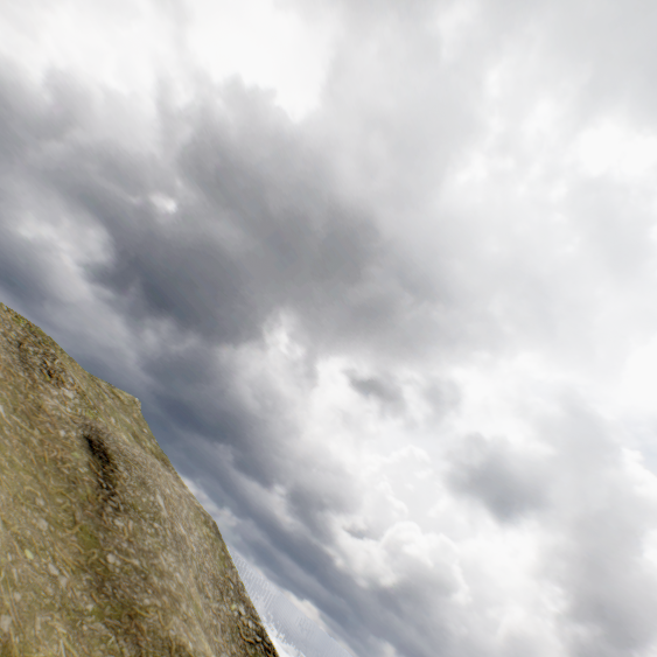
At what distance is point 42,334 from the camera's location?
43775mm

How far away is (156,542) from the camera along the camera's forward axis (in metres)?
29.3

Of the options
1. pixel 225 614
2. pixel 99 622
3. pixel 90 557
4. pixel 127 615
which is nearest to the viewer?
pixel 99 622

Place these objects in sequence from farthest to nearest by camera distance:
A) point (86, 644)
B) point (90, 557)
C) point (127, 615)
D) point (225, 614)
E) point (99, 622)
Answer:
1. point (225, 614)
2. point (90, 557)
3. point (127, 615)
4. point (99, 622)
5. point (86, 644)

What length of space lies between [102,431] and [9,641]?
25761 mm

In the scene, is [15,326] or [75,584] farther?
[15,326]

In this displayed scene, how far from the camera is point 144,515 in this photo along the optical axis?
3086 cm

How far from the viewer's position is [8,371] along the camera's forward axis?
30.6 meters

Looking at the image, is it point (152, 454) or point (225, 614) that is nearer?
point (225, 614)

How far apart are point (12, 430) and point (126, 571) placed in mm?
11772

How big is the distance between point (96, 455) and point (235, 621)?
23175mm

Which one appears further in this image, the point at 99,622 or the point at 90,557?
the point at 90,557

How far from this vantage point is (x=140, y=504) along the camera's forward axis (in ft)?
103

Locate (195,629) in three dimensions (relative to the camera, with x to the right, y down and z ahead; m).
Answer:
(-8.95, 20.47, 24.68)

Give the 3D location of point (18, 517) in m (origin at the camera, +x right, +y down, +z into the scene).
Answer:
(-15.59, 9.64, 19.11)

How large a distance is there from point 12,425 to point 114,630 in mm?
14826

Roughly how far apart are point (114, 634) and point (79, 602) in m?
2.42

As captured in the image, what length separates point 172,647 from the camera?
67.6 feet

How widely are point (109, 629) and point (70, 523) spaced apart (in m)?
7.34

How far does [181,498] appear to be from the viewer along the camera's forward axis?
4389cm

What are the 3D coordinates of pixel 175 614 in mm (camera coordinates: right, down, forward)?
(-9863, 18655, 23781)

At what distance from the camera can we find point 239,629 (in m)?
38.3

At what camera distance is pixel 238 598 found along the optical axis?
1645 inches
